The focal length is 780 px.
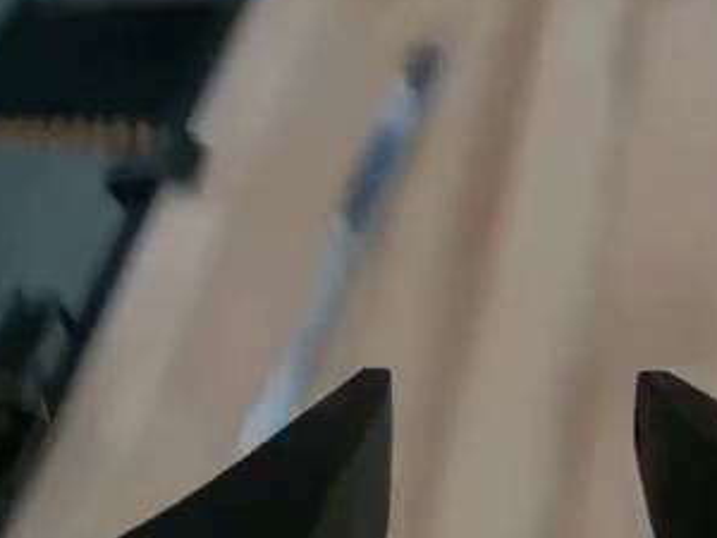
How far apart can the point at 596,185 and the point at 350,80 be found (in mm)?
149

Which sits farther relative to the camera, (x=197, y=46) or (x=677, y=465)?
(x=197, y=46)

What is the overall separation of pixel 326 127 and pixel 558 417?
19.2cm

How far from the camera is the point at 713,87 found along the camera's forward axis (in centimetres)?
31.6

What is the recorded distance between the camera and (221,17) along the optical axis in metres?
0.470

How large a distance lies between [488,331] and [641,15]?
17.2 cm

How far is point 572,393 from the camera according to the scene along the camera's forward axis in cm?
27.8

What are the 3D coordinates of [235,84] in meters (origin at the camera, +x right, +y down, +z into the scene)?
(-0.066, -0.101, 0.434)

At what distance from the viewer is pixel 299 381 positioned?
32.5cm

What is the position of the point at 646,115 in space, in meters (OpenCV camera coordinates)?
(0.125, -0.067, 0.323)

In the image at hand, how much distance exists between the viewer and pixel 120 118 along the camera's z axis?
0.451 metres

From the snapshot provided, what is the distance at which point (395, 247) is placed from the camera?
34.0 cm

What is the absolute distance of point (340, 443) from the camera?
7.9 cm

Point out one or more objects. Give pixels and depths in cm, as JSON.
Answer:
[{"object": "knife", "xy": [347, 240], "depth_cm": 35.1}]

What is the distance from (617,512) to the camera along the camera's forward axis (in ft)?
0.825

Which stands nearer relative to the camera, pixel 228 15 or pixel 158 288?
pixel 158 288

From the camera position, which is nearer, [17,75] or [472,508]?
[472,508]

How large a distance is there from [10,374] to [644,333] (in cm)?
26.1
